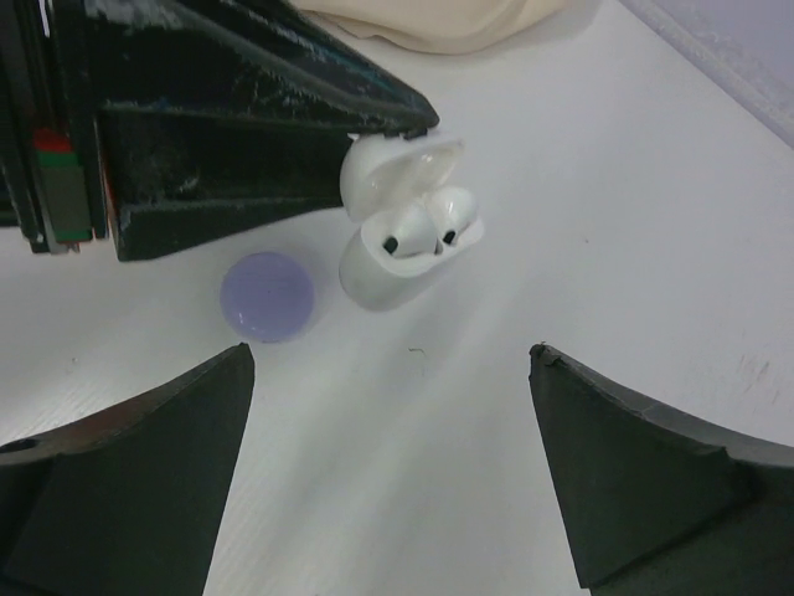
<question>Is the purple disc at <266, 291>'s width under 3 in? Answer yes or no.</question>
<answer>yes</answer>
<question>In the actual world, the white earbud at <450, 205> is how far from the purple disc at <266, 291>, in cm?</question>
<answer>Roughly 14.7 cm in a straight line.</answer>
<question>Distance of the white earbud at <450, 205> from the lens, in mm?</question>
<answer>I'd say 130 mm.</answer>
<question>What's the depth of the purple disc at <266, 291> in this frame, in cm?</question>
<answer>Estimated at 25.0 cm.</answer>
